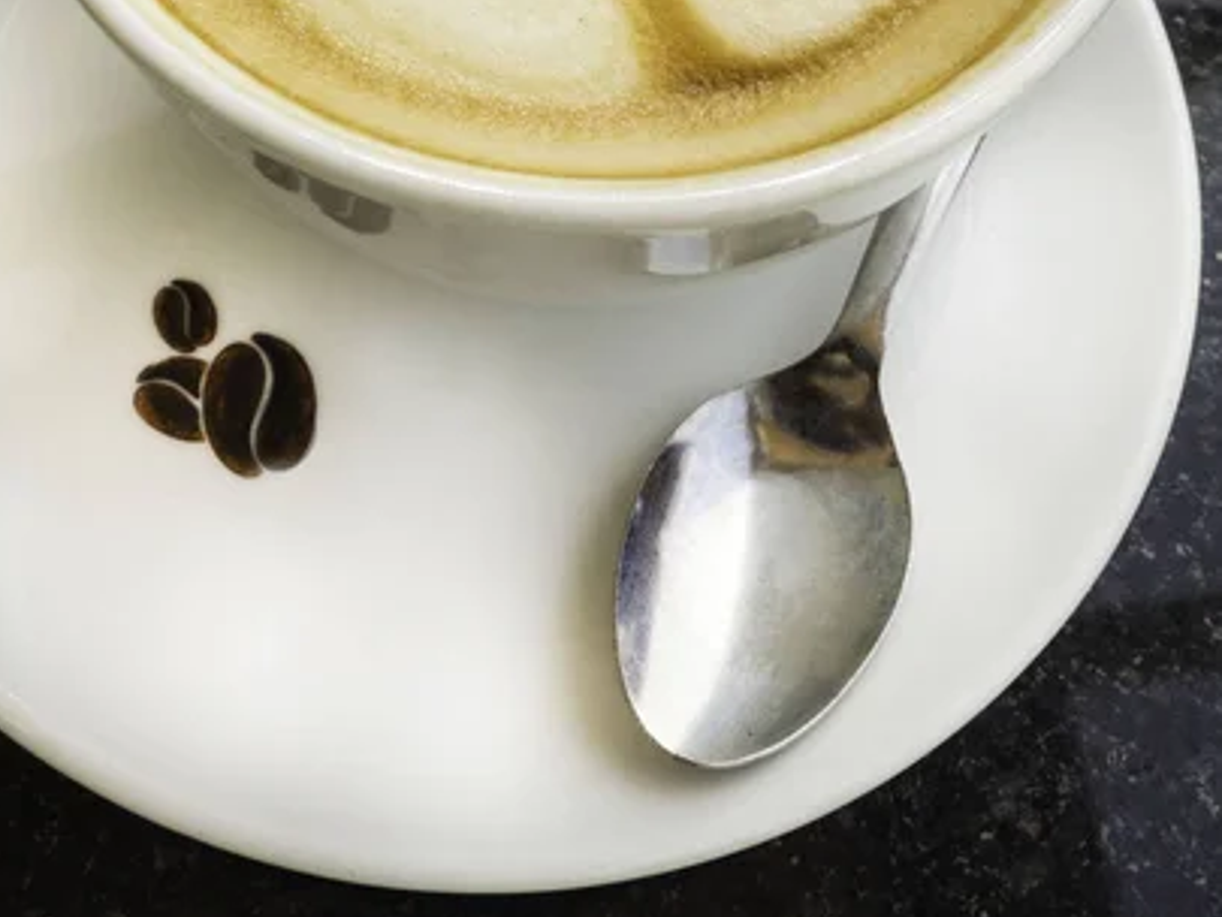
Operator: Determine whether the metal spoon at x=773, y=532 is wider than 40 mm. Reply YES or NO.
Robot: NO.
Operator: How much distance separates the camera from the cup rim at x=463, y=176?
Robot: The camera is 221 mm from the cup rim at x=463, y=176.
